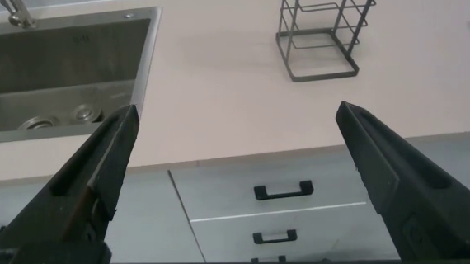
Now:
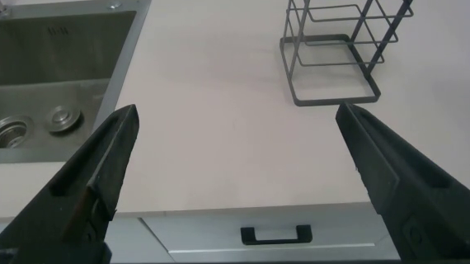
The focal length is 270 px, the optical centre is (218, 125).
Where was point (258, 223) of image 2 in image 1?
[268, 181]
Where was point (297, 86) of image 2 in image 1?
[293, 67]
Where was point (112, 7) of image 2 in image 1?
[128, 16]
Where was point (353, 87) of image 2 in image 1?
[337, 66]
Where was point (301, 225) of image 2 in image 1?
[303, 181]
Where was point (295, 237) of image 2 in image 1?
[299, 190]
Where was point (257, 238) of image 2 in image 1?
[268, 194]
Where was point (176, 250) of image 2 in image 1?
[197, 219]
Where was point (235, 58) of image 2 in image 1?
[240, 50]
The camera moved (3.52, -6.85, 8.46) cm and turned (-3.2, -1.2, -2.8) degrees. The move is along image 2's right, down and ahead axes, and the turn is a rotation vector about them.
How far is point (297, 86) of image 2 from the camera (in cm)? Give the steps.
In image 1: (293, 67)
Lens distortion: small
Without the rotation = (293, 67) rotated by (3.2, 1.2, 2.8) degrees = (303, 55)
Shift in y = 55 - 86 = -31 px
Pixels from centre = 55 - 125 = -70 px
Depth = (focal length * move down - pixels from centre * move ahead) / shift = (270 * (-6.85) - (-70) * 8.46) / (-31) = (-1849.5 - (-592.2)) / (-31) = -1257.3 / (-31) = 40.6 cm
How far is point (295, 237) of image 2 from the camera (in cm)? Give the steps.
In image 1: (299, 190)
Lens distortion: small
Without the rotation = (299, 190) rotated by (3.2, 1.2, 2.8) degrees = (301, 179)
Shift in y = 179 - 237 = -58 px
Pixels from centre = 179 - 125 = 54 px
Depth = (focal length * move down - pixels from centre * move ahead) / shift = (270 * (-6.85) - 54 * 8.46) / (-58) = (-1849.5 - 456.84) / (-58) = -2306.34 / (-58) = 39.8 cm
